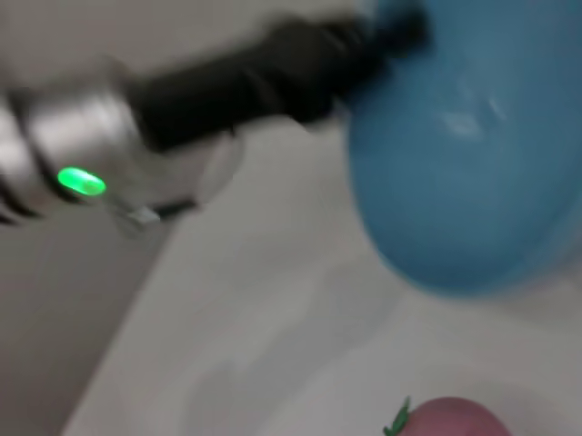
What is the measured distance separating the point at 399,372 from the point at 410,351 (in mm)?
16

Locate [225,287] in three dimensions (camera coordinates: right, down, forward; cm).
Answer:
(-7.1, 6.7, 54.2)

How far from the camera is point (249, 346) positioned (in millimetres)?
474

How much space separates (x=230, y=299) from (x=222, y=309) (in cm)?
1.3

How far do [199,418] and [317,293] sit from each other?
6.10 inches

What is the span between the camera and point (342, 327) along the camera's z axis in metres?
0.405

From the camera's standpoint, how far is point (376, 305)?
0.391 m

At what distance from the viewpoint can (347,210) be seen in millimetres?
459

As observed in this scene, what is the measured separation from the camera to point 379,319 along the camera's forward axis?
38.4 centimetres

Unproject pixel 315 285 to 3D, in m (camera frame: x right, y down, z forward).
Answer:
(0.015, 0.054, 0.446)

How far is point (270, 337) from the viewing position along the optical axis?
0.459 meters

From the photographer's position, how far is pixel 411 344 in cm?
35.7

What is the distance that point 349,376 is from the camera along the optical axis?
381mm

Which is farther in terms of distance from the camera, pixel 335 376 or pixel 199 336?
pixel 199 336

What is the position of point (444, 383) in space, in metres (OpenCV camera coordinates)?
(0.087, 0.098, 0.329)

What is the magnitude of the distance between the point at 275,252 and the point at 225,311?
77 mm

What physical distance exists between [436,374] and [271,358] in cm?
15.4

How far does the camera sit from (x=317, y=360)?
409 mm

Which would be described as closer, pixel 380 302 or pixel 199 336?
pixel 380 302

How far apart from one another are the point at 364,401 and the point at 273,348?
0.108 metres
